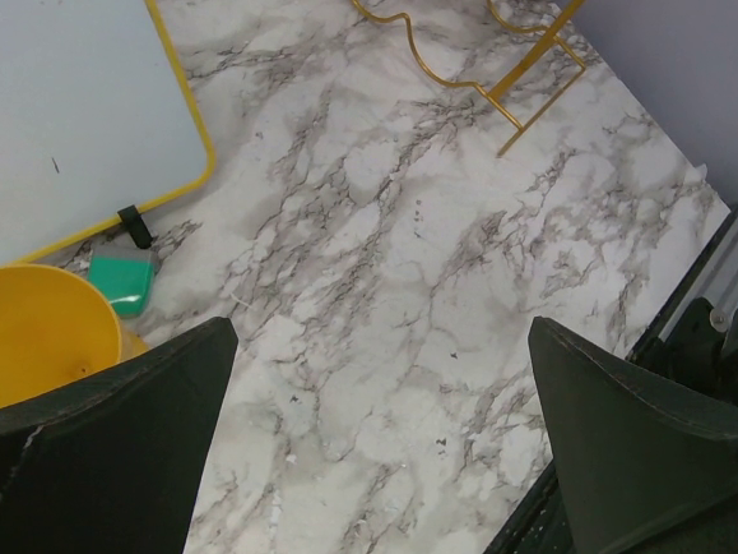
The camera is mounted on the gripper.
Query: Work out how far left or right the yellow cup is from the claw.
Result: left by 19.9 cm
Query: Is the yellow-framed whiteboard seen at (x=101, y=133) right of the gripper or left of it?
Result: left
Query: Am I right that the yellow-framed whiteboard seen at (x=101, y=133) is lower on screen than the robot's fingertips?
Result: no
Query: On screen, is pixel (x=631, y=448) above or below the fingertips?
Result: below
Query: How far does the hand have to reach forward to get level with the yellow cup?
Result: 7.8 cm
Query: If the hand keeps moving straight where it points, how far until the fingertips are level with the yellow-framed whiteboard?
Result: 21.2 cm
